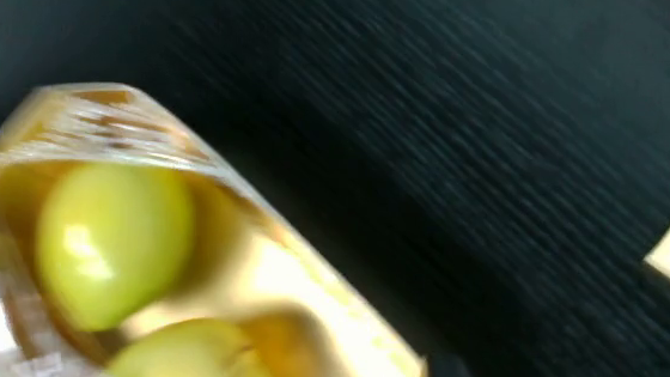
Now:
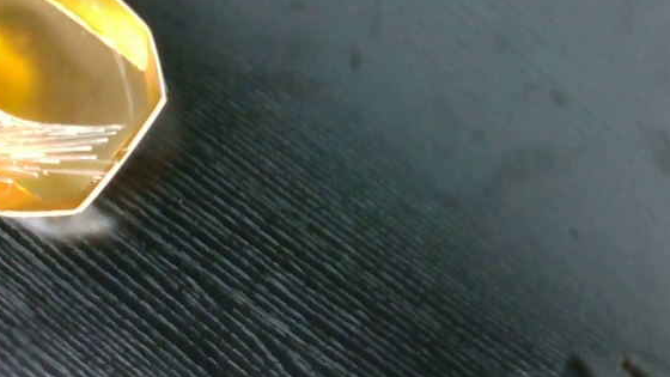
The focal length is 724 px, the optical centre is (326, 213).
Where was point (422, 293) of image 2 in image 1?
out of view
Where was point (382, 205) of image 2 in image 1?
out of view
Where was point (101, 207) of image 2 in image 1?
out of view
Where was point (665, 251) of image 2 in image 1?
out of view
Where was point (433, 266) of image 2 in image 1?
out of view
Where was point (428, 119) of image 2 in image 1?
out of view
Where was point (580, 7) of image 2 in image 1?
out of view
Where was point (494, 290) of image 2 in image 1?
out of view
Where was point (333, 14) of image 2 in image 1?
out of view
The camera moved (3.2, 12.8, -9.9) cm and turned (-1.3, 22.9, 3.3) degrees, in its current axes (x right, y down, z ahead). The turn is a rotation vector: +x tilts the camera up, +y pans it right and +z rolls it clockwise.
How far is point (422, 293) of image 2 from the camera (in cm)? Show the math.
Same point in image 1: out of view, so can't triangulate
Depth by eye ≈ 35.2 cm
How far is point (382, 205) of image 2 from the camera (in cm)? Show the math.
Same point in image 1: out of view, so can't triangulate
Depth by eye ≈ 35.4 cm
